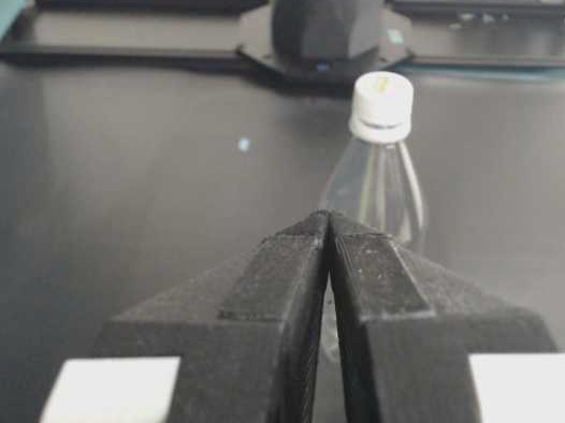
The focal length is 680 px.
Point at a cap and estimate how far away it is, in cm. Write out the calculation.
Pixel: (382, 96)
Edges: (378, 143), (384, 72)
Size in the image = sqrt((384 - 378)^2 + (143 - 72)^2) = 71 px
Physical size: about 3.5 cm
Depth = focal length * physical size / size in the image = 680 * 3.5 / 71 = 33.5 cm
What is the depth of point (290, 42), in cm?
71.0
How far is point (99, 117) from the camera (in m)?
0.666
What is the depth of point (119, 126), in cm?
65.3
